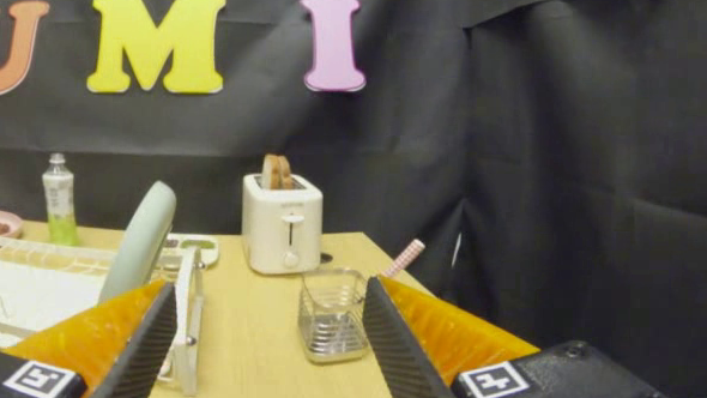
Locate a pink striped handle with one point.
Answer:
(405,257)

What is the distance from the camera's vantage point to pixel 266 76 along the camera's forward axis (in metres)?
0.906

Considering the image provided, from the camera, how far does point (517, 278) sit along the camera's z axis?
36.30 inches

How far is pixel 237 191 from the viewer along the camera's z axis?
94.2cm

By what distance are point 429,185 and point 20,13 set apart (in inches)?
51.10

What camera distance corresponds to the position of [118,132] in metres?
0.797

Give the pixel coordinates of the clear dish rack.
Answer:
(2,288)

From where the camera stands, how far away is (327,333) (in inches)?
16.16

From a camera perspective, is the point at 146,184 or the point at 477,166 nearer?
the point at 146,184

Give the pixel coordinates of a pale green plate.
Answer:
(140,240)

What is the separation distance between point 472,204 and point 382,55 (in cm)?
56.7

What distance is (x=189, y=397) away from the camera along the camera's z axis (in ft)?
1.039

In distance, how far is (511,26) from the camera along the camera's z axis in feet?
2.814

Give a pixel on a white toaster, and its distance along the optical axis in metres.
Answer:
[282,222], 0.647 metres

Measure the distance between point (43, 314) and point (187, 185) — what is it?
57.3cm

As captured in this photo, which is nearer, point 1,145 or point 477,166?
point 1,145

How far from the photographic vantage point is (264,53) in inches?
35.07

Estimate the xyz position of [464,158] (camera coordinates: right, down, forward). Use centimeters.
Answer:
(34.5, -12.9, 115.6)

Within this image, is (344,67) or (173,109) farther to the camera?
(344,67)

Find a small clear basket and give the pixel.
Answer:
(333,315)

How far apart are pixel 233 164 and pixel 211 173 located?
0.195 feet

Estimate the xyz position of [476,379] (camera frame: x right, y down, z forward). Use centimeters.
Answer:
(3.2, 5.1, 8.0)
